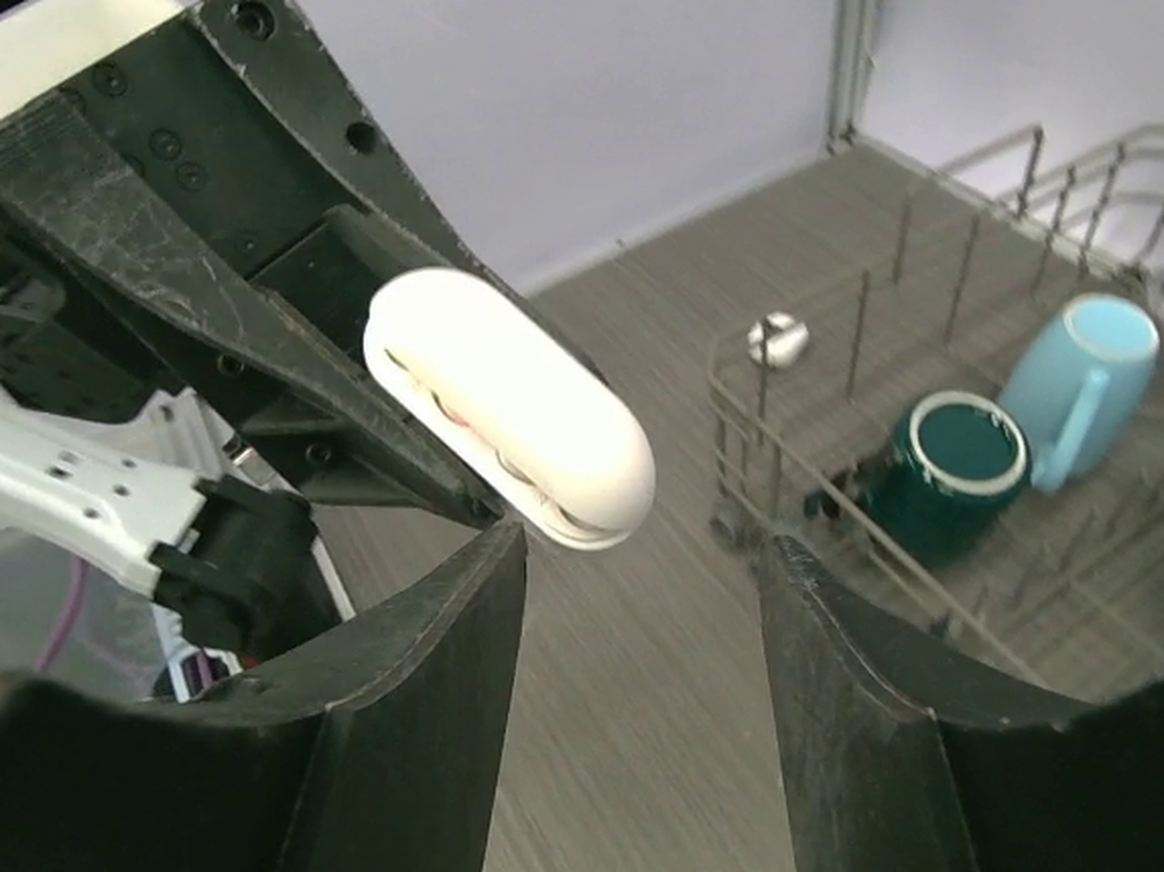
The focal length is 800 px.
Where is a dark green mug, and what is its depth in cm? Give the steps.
Position in the image: (955, 466)
Edges: (885, 532), (1000, 411)
Size in the image = sqrt((1000 - 885)**2 + (532 - 411)**2) = 167 px
Real size ~ 10.1 cm
Depth = focal length * real size / size in the image = 800 * 10.1 / 167 = 48.4 cm
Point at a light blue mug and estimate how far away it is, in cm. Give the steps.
Position in the image: (1077, 389)
Edges: (1026, 351), (1125, 426)
Size in the image = sqrt((1125 - 1026)**2 + (426 - 351)**2) = 124 px
Real size ~ 7.9 cm
Depth = focal length * real size / size in the image = 800 * 7.9 / 124 = 51.0 cm
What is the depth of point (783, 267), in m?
0.772
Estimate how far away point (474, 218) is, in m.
0.779
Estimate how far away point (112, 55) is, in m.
0.166
